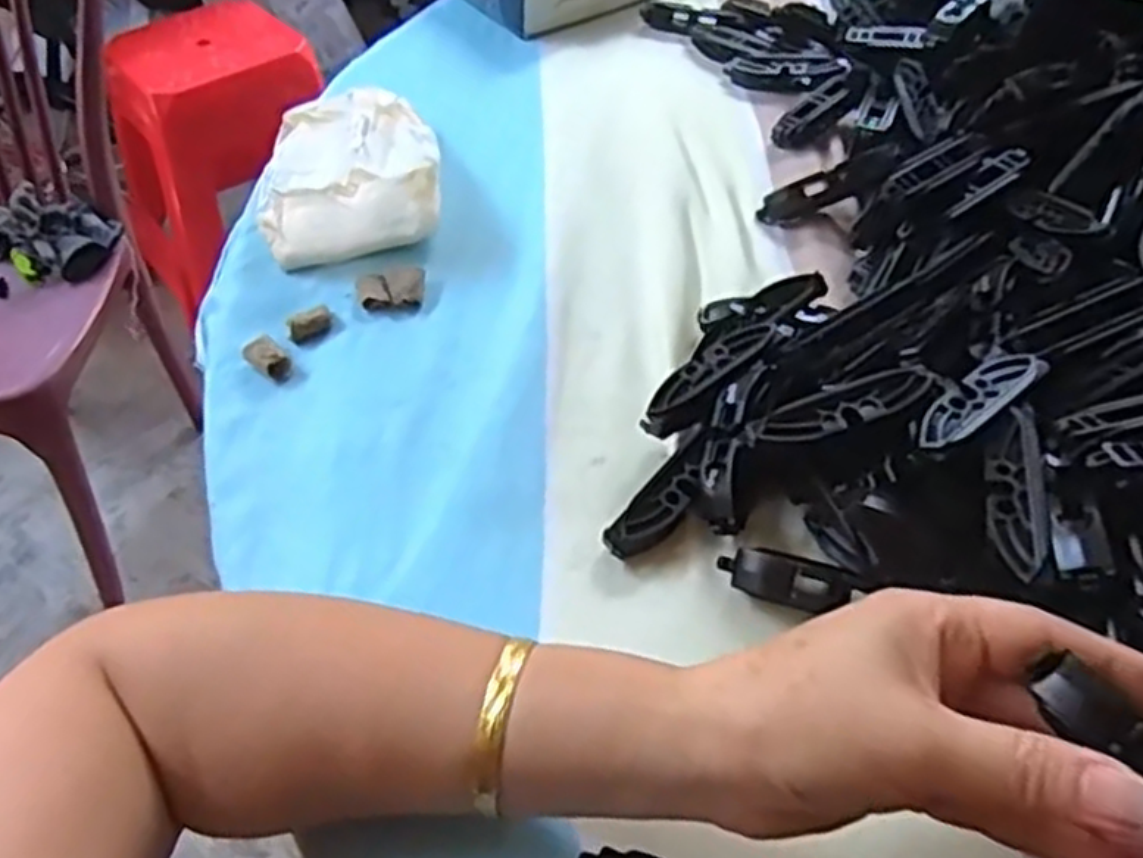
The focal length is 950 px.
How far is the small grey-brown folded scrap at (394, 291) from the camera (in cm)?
51.3
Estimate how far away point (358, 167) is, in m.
0.555
